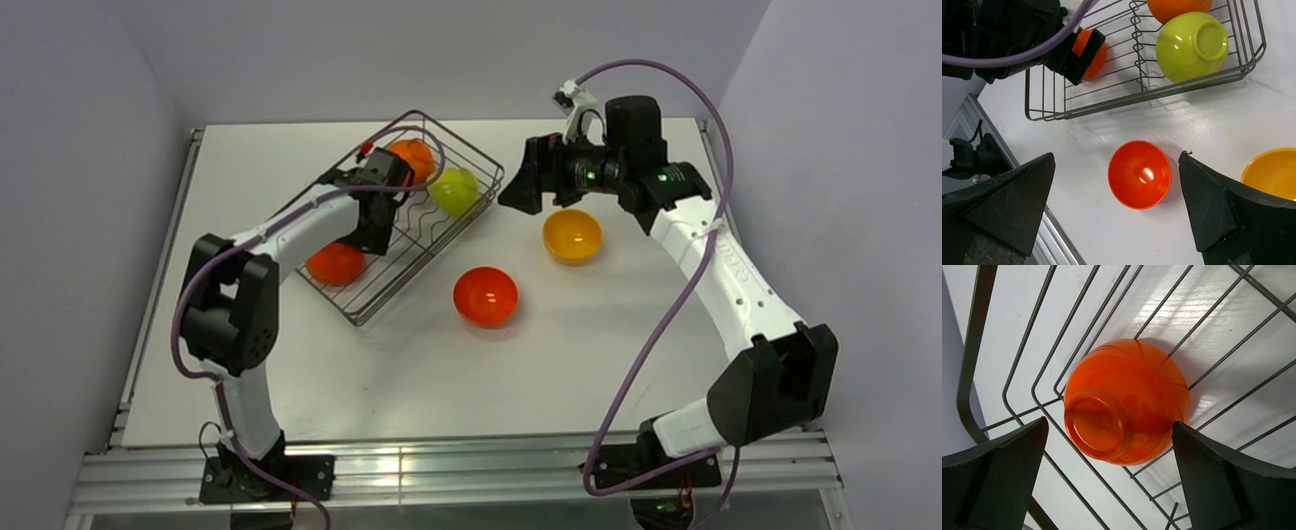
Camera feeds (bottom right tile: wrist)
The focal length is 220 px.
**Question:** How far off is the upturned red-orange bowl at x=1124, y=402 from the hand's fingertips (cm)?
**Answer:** 2 cm

